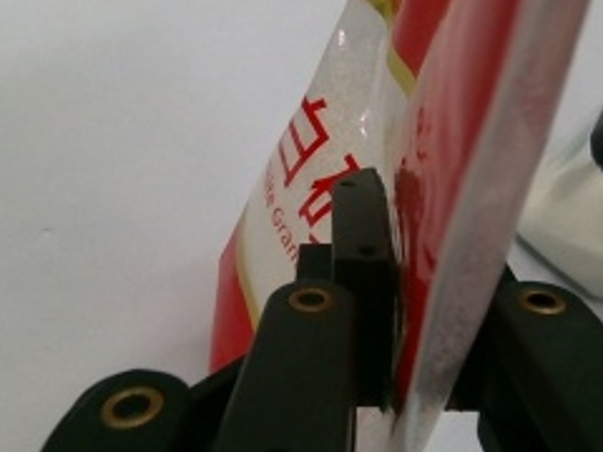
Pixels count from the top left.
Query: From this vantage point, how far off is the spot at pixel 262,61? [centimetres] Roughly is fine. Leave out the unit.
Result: 29
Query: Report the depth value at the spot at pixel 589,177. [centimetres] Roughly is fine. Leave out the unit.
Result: 24
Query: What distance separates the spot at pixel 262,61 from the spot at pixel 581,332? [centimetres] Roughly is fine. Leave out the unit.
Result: 25
